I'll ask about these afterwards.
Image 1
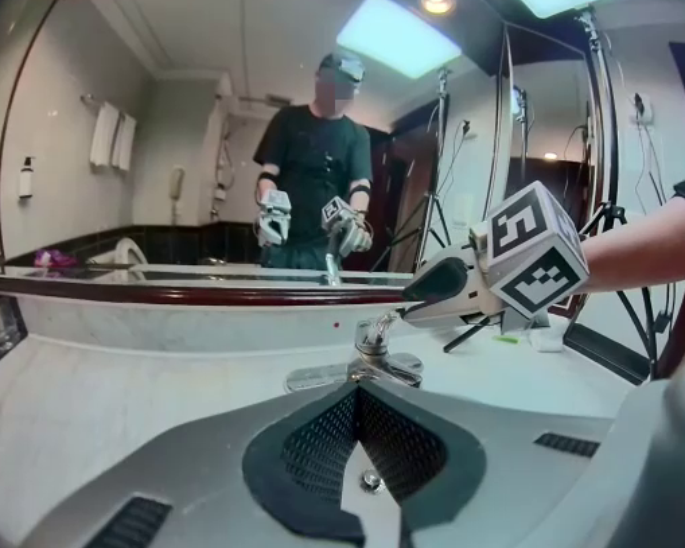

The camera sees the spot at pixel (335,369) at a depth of 344 mm.
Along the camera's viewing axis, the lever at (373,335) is 301 mm out.
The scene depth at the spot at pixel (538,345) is 452 mm.
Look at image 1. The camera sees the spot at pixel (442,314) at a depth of 195 mm.
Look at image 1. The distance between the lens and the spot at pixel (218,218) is 1857 mm.
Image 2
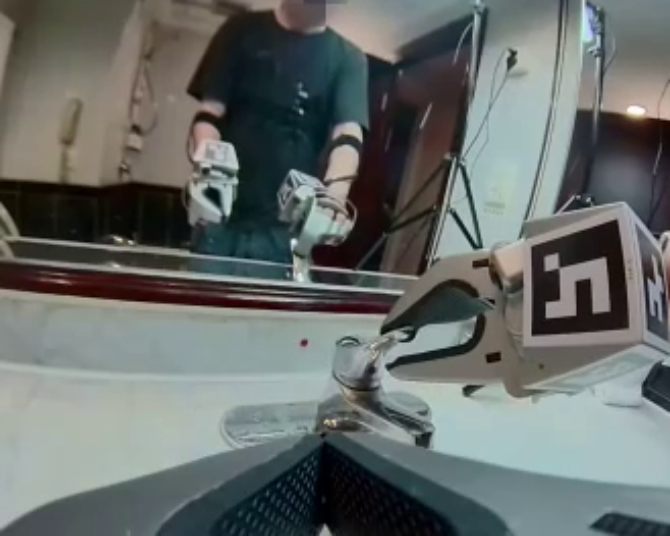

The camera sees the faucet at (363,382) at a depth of 298 mm.
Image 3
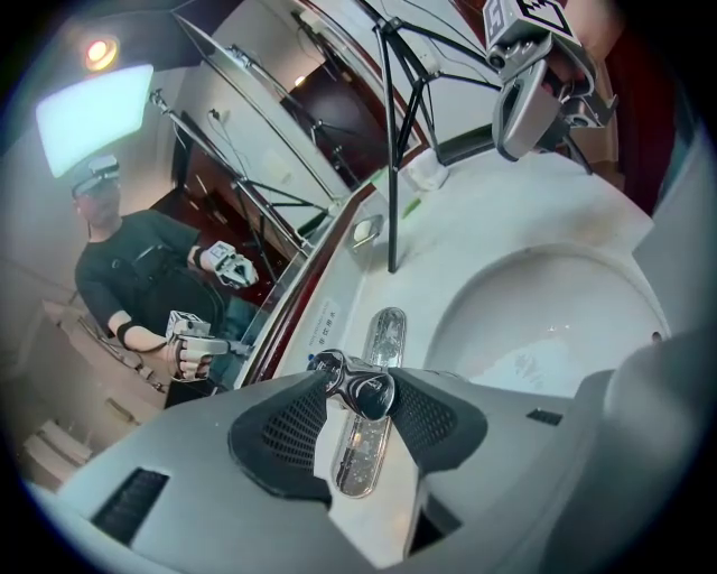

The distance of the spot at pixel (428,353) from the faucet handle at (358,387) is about 139 mm.
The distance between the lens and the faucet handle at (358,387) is 102 mm.
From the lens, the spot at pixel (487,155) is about 421 mm away.
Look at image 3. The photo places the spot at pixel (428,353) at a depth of 203 mm.
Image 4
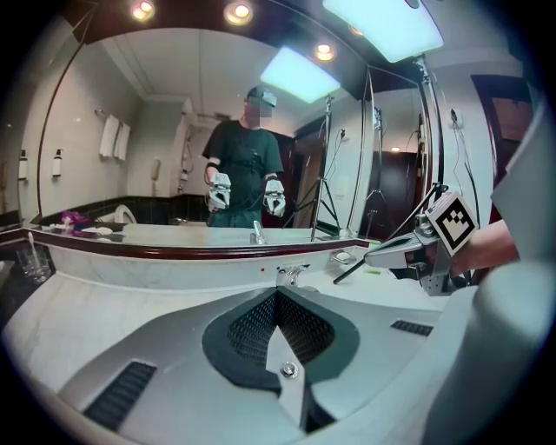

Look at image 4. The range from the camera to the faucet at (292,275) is 291 mm.
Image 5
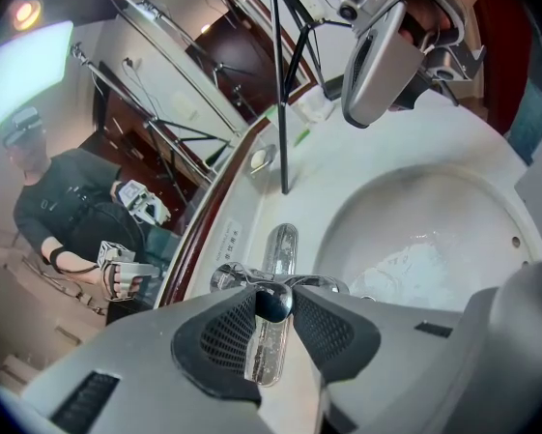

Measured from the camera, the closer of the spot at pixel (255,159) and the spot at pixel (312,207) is the spot at pixel (312,207).
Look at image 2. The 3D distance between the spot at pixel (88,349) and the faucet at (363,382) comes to 312 mm.
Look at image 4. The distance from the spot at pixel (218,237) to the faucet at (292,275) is 541 mm.
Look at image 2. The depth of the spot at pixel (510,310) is 177 mm.
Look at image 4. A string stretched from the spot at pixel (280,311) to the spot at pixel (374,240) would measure 673 mm.
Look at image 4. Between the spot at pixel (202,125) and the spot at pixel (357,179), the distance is 2164 mm.
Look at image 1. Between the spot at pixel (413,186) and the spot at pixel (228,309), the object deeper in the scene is the spot at pixel (413,186).
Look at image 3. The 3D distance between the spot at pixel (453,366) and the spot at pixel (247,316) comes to 796 mm.
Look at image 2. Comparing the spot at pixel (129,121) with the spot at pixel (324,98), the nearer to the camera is the spot at pixel (324,98).
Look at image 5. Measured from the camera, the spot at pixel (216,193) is 282 mm away.
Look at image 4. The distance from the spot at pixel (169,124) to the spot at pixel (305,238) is 1918 mm.
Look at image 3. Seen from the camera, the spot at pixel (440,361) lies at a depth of 193 mm.
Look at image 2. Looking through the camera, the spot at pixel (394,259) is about 1206 mm away.
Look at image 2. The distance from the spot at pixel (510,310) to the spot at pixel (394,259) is 1038 mm.
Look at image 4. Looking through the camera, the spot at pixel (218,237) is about 694 mm away.
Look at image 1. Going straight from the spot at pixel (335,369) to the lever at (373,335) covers 107 mm.
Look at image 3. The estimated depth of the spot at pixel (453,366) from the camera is 182 mm.
